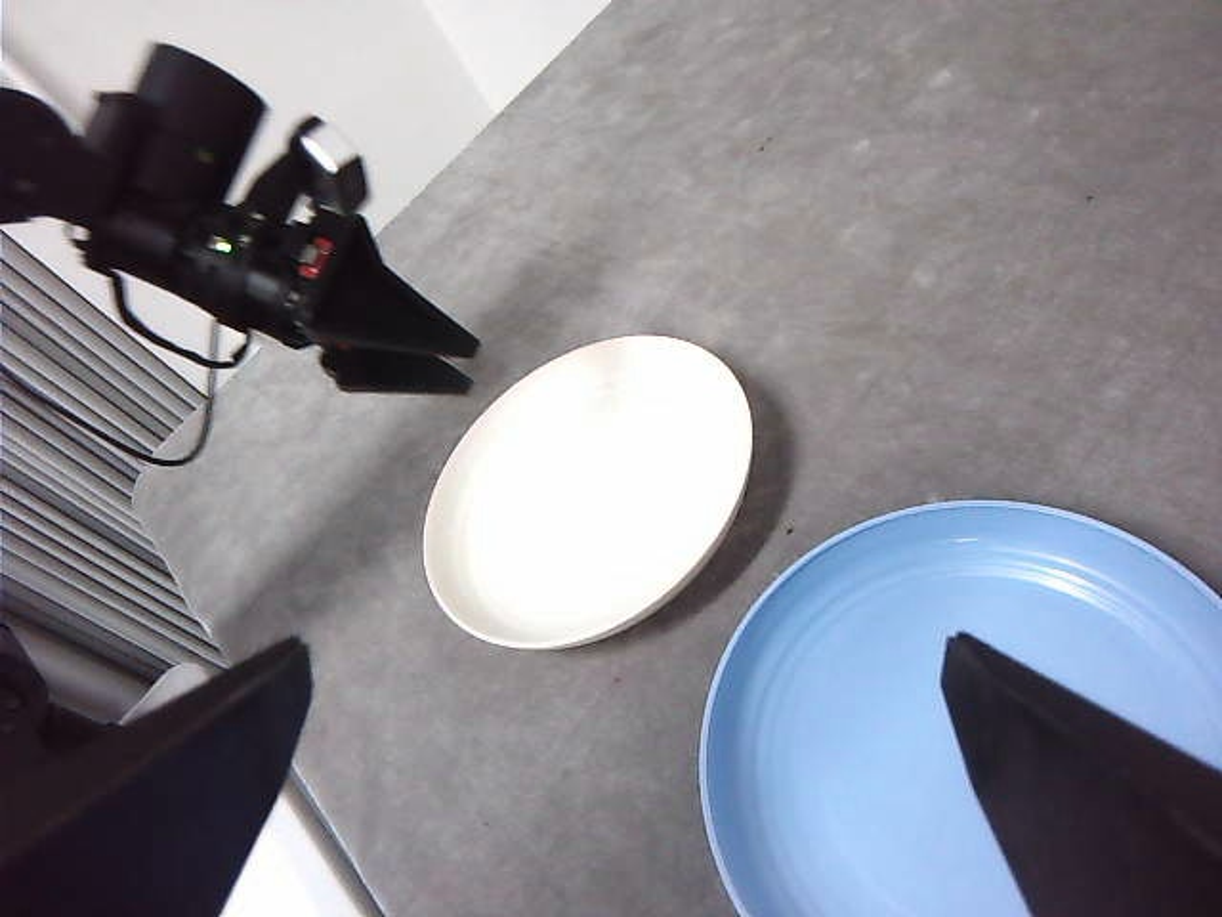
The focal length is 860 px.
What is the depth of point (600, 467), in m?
0.488
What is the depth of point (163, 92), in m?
0.377
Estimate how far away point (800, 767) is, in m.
0.340
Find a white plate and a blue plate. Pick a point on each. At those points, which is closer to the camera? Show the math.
White plate: at (587, 495), depth ≈ 48.0 cm
Blue plate: at (842, 810), depth ≈ 32.7 cm
Comparison: 32.7 < 48.0
Closer to the camera: blue plate
